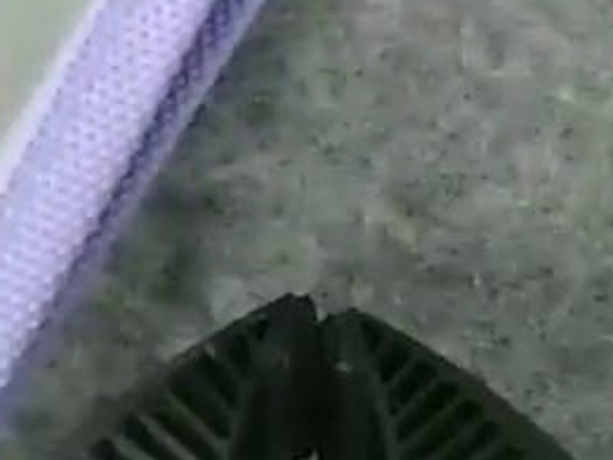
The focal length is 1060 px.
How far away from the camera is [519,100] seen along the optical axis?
138 mm

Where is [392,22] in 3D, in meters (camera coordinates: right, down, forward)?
(0.012, -0.028, 0.142)

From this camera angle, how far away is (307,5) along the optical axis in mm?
143

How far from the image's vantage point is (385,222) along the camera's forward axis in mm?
139

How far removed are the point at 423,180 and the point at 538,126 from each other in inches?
0.67

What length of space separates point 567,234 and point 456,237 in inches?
0.57

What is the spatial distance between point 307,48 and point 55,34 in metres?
0.03

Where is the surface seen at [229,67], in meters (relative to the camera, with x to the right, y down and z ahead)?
(-0.010, -0.022, 0.144)

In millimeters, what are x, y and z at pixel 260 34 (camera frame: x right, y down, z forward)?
(-6, -27, 144)

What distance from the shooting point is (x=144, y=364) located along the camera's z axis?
0.474 feet

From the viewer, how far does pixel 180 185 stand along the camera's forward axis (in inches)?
5.69

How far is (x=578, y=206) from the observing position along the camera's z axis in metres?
0.14

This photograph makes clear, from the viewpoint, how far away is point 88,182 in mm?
126

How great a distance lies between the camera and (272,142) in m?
0.14

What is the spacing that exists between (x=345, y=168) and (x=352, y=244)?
1.0cm

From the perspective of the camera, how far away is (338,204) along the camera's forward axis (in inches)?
5.55
